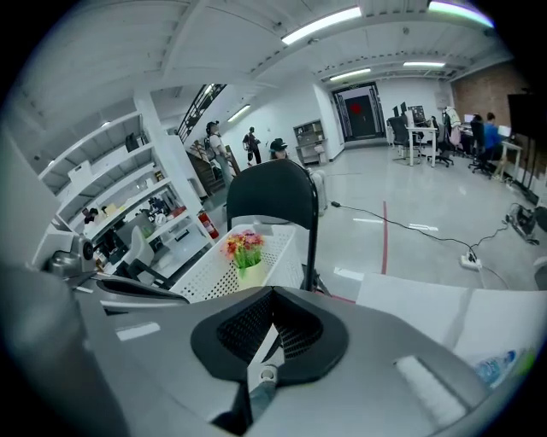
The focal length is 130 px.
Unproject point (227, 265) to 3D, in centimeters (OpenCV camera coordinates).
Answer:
(-16.5, 15.7, 43.6)

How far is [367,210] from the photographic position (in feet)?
3.940

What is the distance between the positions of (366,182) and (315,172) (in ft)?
3.612

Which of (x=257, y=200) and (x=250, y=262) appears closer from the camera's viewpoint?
(x=250, y=262)

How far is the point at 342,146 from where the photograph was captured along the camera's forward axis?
4272 millimetres

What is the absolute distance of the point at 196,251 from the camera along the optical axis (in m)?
1.388

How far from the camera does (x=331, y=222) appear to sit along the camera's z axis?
1.268 m

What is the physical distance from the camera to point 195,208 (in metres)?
1.638

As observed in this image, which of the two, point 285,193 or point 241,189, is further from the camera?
point 241,189

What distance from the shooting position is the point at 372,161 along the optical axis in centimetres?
242.6

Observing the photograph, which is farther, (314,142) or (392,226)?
(314,142)

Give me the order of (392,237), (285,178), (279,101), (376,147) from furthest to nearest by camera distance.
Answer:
1. (376,147)
2. (279,101)
3. (392,237)
4. (285,178)

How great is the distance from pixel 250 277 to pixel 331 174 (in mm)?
2723

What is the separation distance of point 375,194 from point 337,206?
578 mm

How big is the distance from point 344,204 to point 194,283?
1619 millimetres

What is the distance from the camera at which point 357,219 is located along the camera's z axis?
1.149 metres

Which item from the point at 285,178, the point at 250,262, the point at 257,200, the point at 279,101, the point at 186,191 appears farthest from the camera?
the point at 279,101

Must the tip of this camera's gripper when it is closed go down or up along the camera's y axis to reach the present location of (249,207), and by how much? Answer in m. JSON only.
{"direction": "up", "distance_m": 0.109}

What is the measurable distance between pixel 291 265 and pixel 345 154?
4.700 metres

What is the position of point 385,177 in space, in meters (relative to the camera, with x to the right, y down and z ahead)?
(1.809, -0.738, 1.658)

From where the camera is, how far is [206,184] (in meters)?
3.737

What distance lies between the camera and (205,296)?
356 mm

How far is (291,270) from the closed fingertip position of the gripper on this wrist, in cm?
23.0

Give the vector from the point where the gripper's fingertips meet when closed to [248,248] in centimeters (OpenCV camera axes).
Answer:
(-7.2, 2.9, 28.3)

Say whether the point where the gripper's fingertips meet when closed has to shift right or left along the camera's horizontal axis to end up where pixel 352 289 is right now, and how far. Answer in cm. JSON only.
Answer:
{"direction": "right", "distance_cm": 48.8}

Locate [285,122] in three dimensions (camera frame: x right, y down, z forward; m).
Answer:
(0.345, -3.121, 3.434)

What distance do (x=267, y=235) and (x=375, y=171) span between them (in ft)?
8.726
